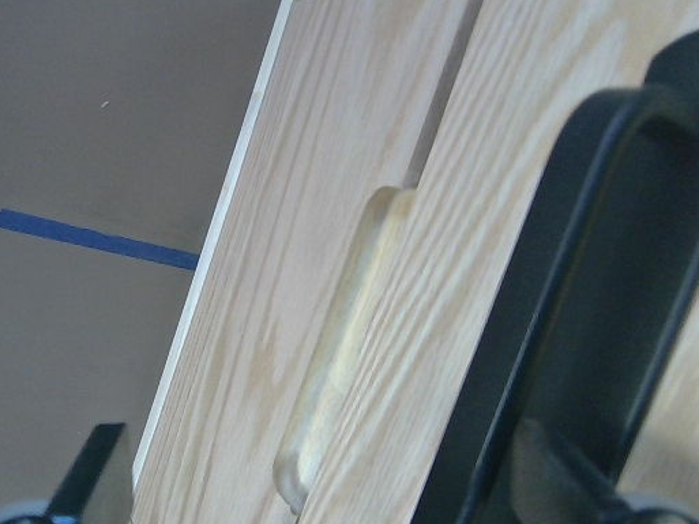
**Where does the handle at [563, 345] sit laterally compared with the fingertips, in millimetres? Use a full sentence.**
To line the gripper up with the handle at [563, 345], it needs to move 49 mm right.

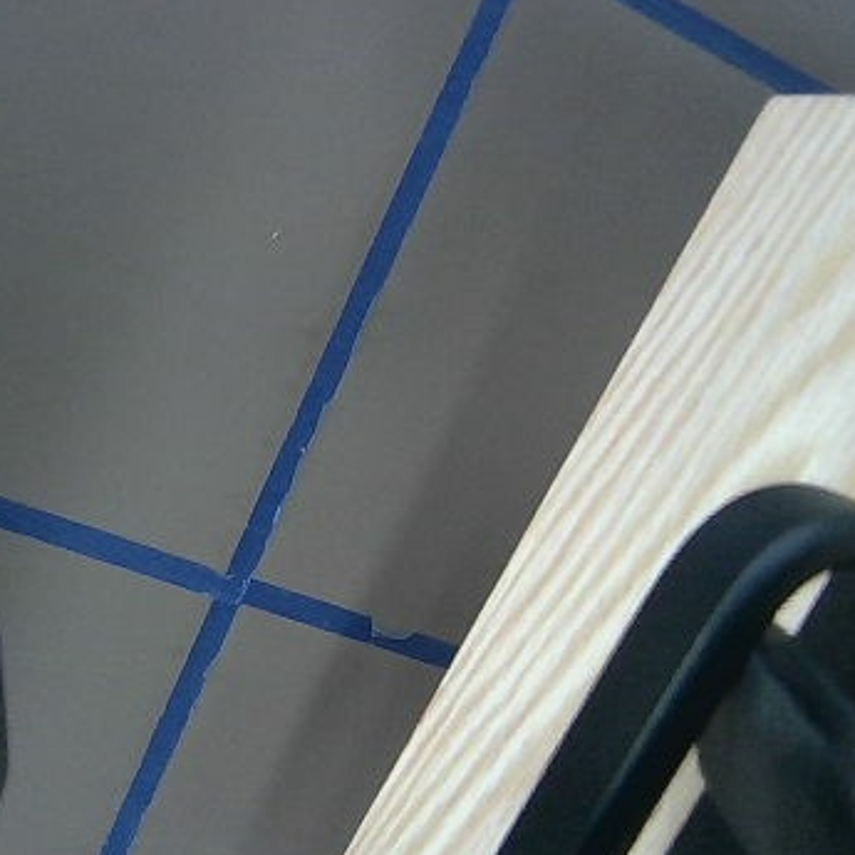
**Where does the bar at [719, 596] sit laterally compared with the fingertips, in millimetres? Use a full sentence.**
To line the gripper up with the bar at [719, 596], it needs to move 42 mm right.

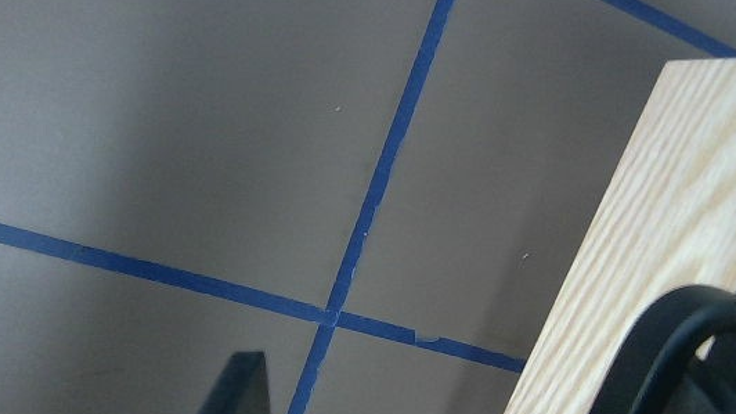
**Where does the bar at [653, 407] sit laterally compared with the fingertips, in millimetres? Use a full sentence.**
To line the gripper up with the bar at [653, 407], it needs to move 38 mm right.

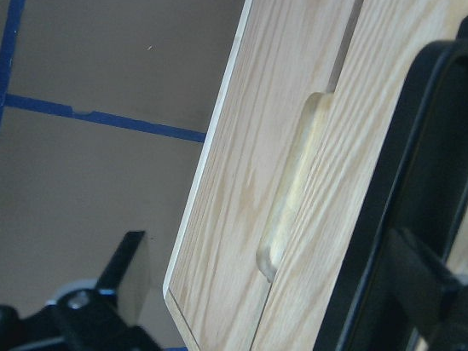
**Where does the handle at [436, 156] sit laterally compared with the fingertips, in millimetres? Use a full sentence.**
To line the gripper up with the handle at [436, 156], it needs to move 65 mm right.

